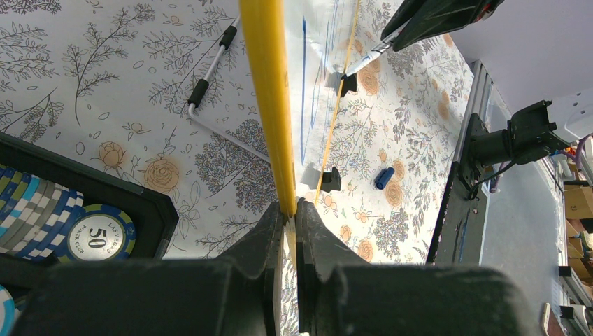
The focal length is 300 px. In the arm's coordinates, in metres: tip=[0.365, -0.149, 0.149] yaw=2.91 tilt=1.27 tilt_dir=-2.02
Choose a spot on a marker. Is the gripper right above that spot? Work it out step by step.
Marker: pixel (386, 45)
Going straight down, the gripper lands at: (202, 235)
Offset right in the image ≈ 0.121 m
Offset up in the image ≈ 0.179 m
Image right, in the arm's axes = (cos(yaw), sin(yaw)) = (cos(2.91), sin(2.91)) = (-0.973, 0.230)
Image up, in the arm's axes = (-sin(yaw), cos(yaw)) = (-0.230, -0.973)
Move = offset right * image right + offset up * image up = 0.121 * (-0.973, 0.230) + 0.179 * (-0.230, -0.973) = (-0.159, -0.146) m
New position = tip + move = (0.365, -0.149) + (-0.159, -0.146) = (0.206, -0.295) m
Length of the move = sqrt((-0.159)^2 + (-0.146)^2) = 0.216 m
Lined up (within 0.02 m)? 0.216 >= 0.02, so no
